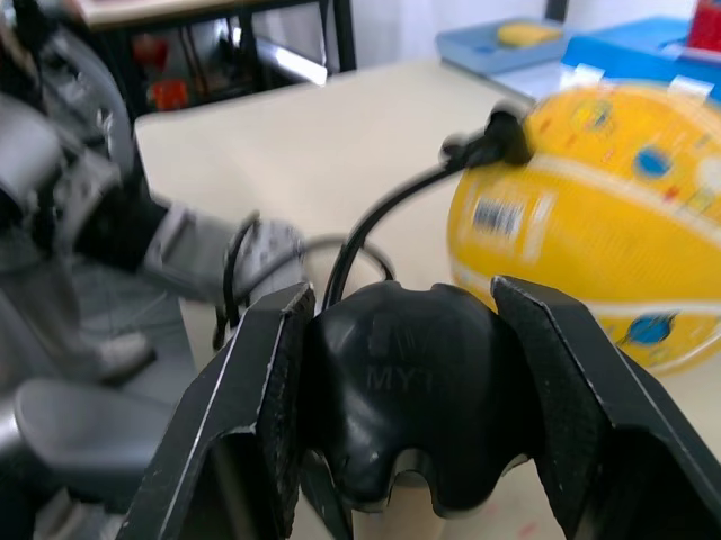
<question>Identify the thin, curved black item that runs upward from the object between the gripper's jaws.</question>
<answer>It is a thin black hose or cable.</answer>
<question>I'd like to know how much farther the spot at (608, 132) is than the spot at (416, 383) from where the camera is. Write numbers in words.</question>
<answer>fourteen centimetres</answer>
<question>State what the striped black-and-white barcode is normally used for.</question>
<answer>Scanning to identify a product</answer>
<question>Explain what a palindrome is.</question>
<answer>A palindrome is a word or phrase that reads the same forwards and backwards.</answer>
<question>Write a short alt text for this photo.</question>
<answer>A black gripper holds a smooth black object on a pale table beside a rounded yellow item with colorful spots.</answer>
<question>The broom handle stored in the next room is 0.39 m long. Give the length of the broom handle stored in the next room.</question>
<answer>0.39 m</answer>
